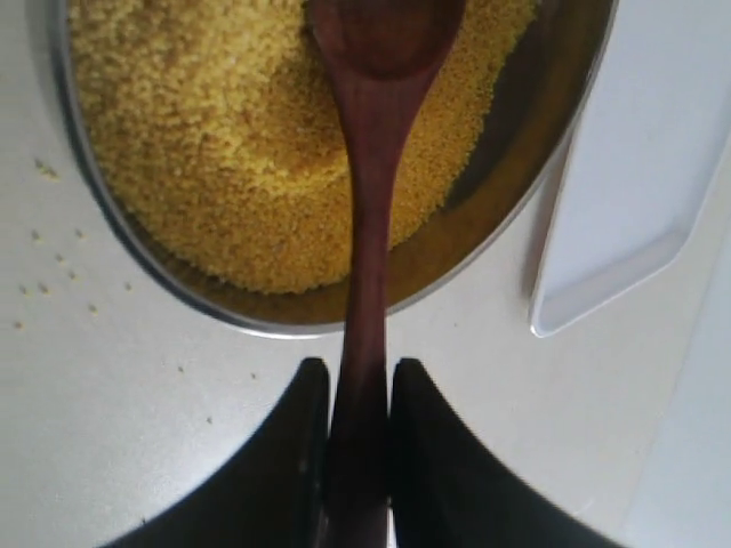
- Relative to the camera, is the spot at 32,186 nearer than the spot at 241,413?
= yes
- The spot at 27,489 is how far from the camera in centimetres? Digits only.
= 19.0
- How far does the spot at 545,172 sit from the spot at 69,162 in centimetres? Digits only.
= 13.2
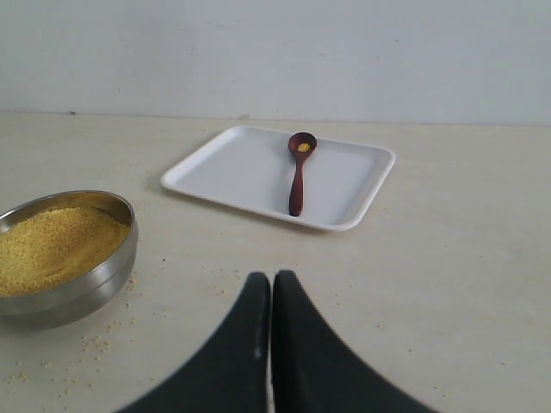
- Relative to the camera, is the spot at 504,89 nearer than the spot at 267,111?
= yes
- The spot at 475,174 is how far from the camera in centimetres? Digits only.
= 51.8
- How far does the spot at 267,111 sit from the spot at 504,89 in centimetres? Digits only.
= 34.5
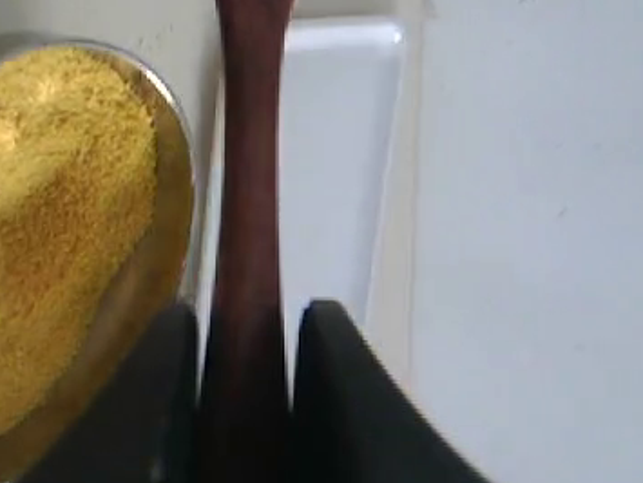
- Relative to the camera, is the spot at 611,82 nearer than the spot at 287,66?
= no
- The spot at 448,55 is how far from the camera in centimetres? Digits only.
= 59.8
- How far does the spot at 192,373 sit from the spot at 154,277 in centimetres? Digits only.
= 23.1
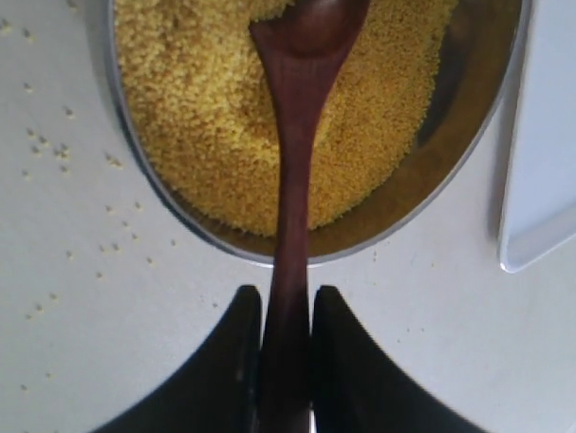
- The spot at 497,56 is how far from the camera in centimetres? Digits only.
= 16.3
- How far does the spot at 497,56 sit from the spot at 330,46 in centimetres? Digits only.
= 7.8
